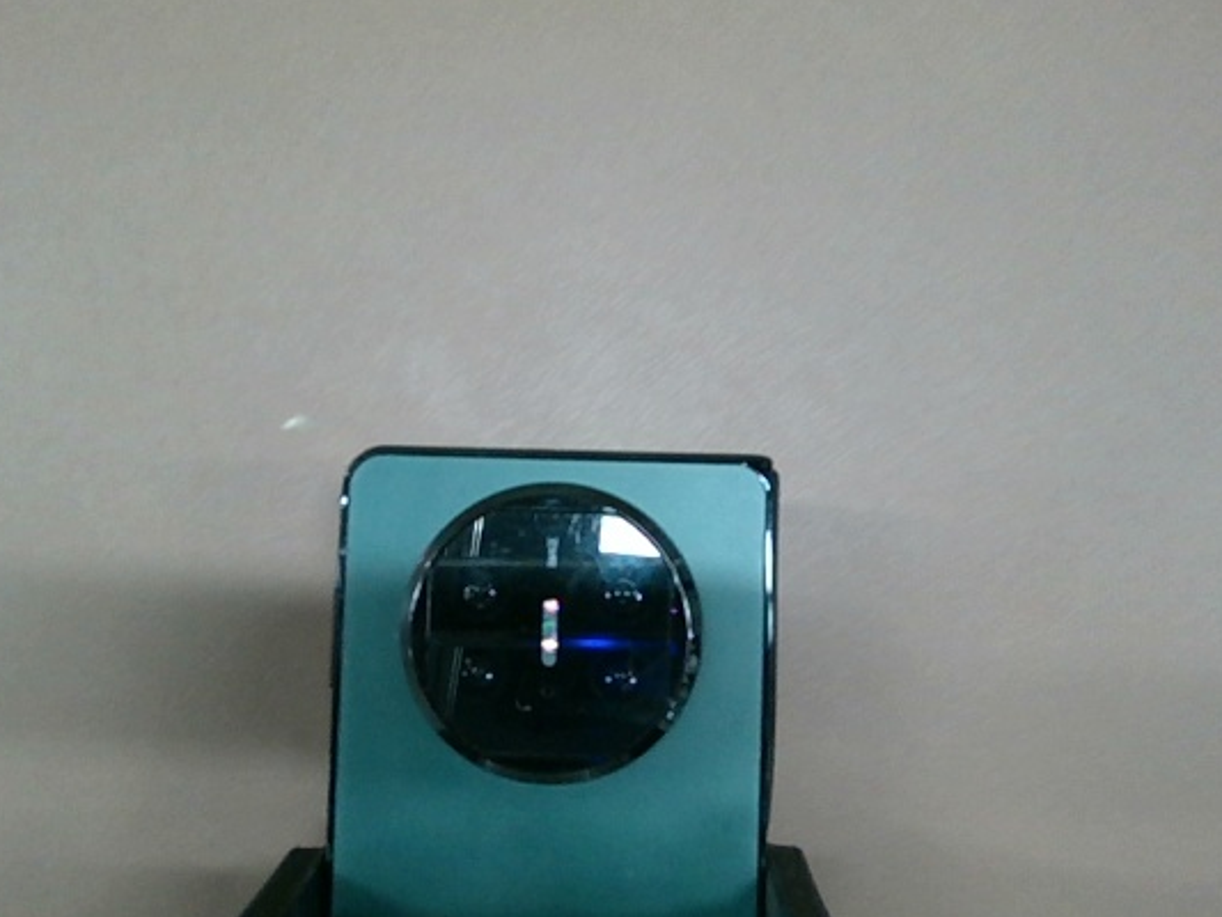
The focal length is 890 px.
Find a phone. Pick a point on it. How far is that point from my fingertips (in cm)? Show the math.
Where the fingertips would meet: pixel (542, 882), depth ~ 16.4 cm
Phone: pixel (553, 684), depth ~ 13.4 cm
Forward = object depth - fingertip depth = 13.4 - 16.4 = -3.0 cm
Right of the fingertips ~ 0.4 cm
Down from the fingertips ~ -4.2 cm
Distance = sqrt(forward**2 + right**2 + down**2) = sqrt((-3.0)**2 + 0.4**2 + (-4.2)**2) = 5.2 cm
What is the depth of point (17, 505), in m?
0.168
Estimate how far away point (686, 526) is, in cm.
13.7
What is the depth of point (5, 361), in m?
0.167
